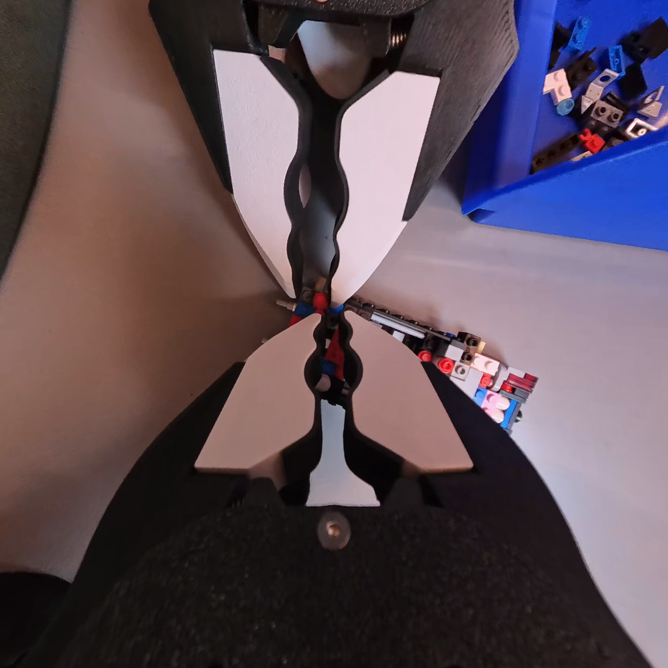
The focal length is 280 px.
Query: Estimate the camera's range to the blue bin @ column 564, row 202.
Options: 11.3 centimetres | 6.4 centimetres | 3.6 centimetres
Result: 11.3 centimetres
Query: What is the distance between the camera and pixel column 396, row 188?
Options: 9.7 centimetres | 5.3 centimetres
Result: 9.7 centimetres
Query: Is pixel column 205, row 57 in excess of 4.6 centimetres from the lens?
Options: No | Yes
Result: Yes
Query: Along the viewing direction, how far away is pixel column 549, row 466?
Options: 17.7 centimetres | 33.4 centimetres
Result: 17.7 centimetres
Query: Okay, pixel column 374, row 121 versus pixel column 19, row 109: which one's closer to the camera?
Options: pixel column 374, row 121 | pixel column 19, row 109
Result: pixel column 374, row 121
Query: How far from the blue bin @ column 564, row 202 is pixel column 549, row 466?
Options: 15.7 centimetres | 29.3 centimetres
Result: 15.7 centimetres
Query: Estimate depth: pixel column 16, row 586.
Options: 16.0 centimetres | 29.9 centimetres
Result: 16.0 centimetres
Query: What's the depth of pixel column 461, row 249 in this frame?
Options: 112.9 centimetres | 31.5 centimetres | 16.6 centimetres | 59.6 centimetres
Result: 16.6 centimetres
